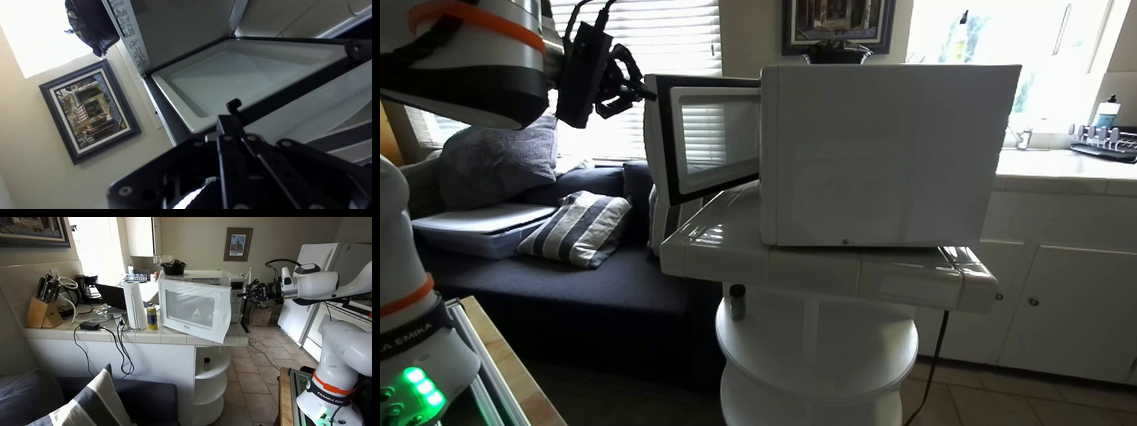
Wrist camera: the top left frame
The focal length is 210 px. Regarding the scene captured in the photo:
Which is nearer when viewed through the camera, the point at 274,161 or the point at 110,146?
the point at 274,161

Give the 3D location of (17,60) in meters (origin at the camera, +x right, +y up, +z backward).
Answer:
(-1.208, 0.316, -1.516)

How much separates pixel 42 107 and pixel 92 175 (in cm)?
61.5

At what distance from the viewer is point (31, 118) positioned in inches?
60.08

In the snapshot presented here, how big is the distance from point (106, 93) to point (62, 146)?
49.9 centimetres

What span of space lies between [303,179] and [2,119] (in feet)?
6.396

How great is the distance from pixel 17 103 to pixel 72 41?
1.932ft

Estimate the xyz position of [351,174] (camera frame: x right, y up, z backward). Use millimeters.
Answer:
(72, -31, -94)

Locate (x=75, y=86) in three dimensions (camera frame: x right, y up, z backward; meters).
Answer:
(-0.815, 0.137, -1.549)

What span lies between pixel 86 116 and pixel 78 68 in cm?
36.2

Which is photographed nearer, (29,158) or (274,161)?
(274,161)

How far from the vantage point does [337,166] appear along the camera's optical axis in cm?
10.0

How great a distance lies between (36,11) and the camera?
5.006 feet

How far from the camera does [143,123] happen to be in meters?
1.651

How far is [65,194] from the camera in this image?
154.6 cm

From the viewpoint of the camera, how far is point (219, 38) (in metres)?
0.585

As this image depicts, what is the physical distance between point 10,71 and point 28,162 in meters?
0.660

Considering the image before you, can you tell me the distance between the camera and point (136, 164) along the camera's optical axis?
5.353 ft

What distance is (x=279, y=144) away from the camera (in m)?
0.119

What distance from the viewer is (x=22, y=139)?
4.969 feet

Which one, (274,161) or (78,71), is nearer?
(274,161)
